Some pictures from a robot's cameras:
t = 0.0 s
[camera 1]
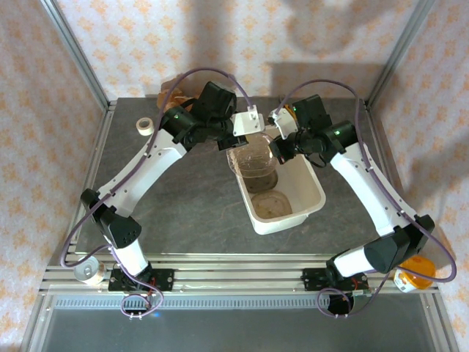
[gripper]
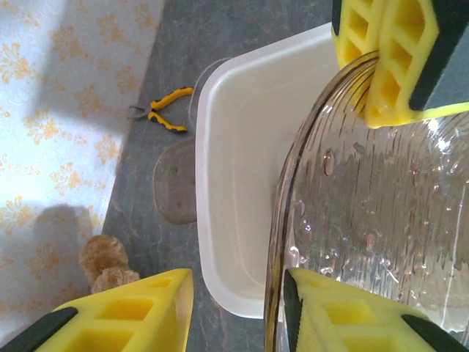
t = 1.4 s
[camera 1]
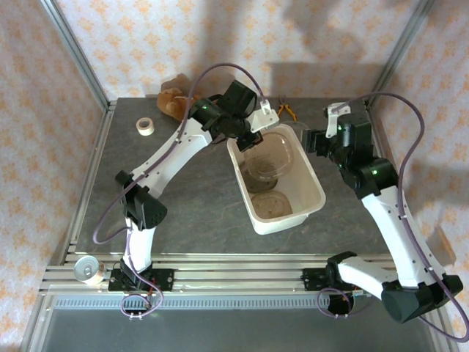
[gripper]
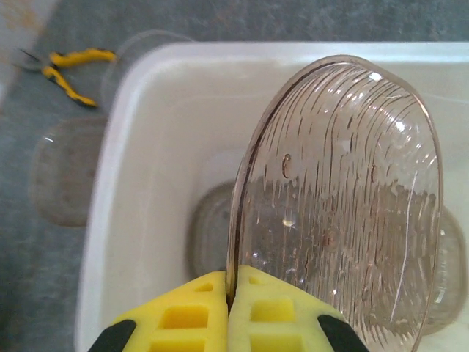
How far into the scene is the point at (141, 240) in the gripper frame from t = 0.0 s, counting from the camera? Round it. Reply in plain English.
Around 52 cm.

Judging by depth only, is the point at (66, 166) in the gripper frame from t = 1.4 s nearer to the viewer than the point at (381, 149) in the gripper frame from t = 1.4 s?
no

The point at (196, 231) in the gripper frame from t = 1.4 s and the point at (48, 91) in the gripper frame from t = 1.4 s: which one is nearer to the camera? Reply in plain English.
Should be the point at (196, 231) in the gripper frame from t = 1.4 s.

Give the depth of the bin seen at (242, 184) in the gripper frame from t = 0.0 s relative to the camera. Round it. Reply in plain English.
33 cm, roughly.

